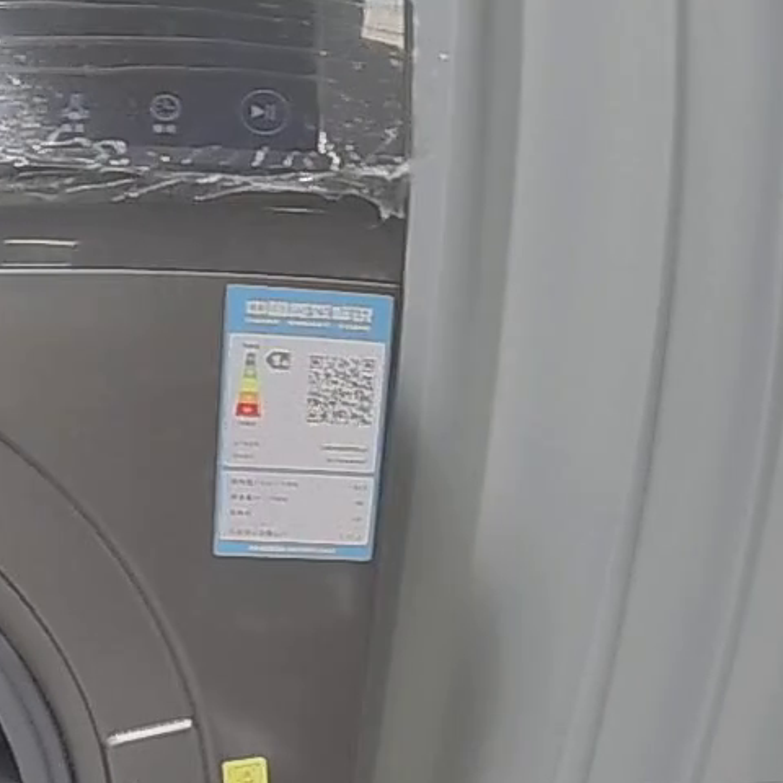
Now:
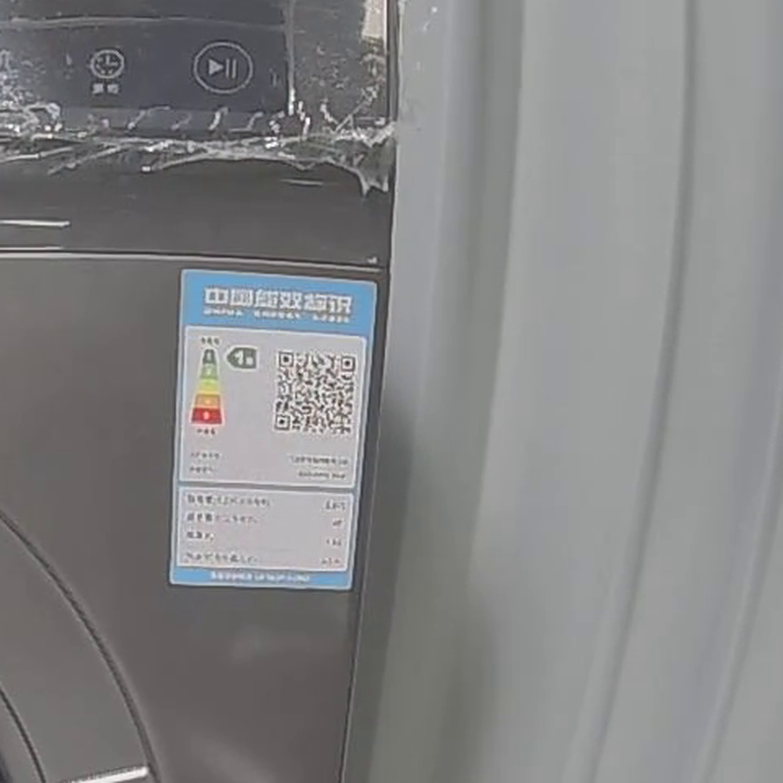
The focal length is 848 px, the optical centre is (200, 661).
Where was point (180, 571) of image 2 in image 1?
[223, 544]
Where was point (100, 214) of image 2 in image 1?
[156, 235]
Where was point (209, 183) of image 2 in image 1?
[250, 210]
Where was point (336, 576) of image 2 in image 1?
[360, 552]
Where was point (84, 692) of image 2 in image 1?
[135, 650]
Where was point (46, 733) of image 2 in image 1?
[99, 688]
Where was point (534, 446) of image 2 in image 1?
[533, 442]
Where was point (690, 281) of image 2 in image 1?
[683, 284]
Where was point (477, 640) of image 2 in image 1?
[479, 627]
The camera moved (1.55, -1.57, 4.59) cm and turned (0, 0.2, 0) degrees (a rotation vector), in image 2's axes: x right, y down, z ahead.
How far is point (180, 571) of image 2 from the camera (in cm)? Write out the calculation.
In image 1: (223, 544)
Lens distortion: small
Without the rotation = (223, 544) rotated by (0, -0.2, 0) degrees = (220, 544)
Disparity in x = 220 − 180 = 40 px
Pixels from centre = 220 − 200 = 20 px
Depth = (focal length × move right − pixels from centre × move ahead) ÷ disparity = (848 × 1.55 − 20 × 4.59) ÷ 40 = (1314.4 − 91.8) ÷ 40 = 1222.6 ÷ 40 = 30.6 cm
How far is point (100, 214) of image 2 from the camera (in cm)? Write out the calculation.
In image 1: (156, 235)
Lens distortion: too large to triangulate
Depth by eye ≈ 25.9 cm
